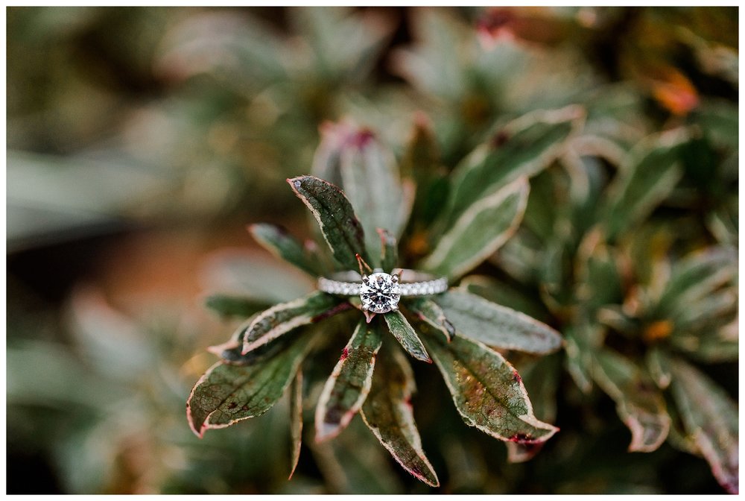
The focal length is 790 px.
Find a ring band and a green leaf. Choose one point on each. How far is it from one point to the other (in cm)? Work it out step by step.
Ring band: at (404, 288), depth ≈ 12.2 cm
Green leaf: at (397, 417), depth ≈ 11.8 cm
Gap across the image ≈ 1.9 cm
Depth gap = 12.2 - 11.8 = 0.4 cm
Straight-line distance = sqrt(gap across the image^2 + depth gap^2) = sqrt(1.9^2 + 0.4^2) = 1.9 cm
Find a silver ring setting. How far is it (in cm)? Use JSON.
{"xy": [382, 286], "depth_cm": 12.0}
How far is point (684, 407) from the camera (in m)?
0.144
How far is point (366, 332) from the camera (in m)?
0.119
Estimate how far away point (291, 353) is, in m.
0.123
